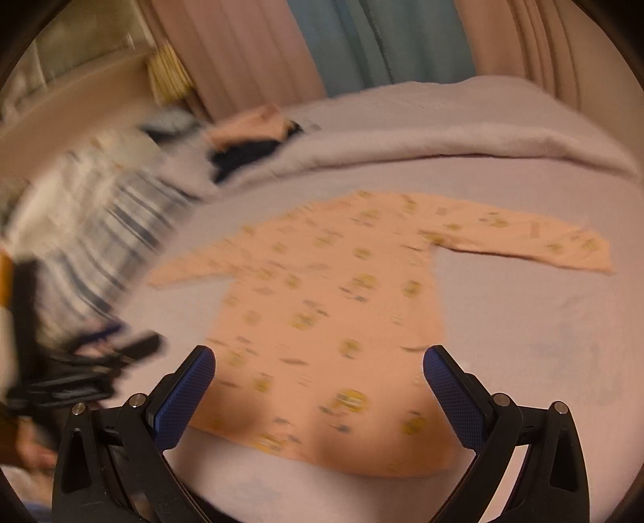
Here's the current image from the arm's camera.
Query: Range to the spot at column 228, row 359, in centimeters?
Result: 30 cm
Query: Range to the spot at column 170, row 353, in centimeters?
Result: 34 cm
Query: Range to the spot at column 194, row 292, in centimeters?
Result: 43 cm
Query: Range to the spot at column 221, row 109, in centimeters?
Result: 119 cm
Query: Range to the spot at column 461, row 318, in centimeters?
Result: 23 cm
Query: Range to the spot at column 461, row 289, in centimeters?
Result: 26 cm
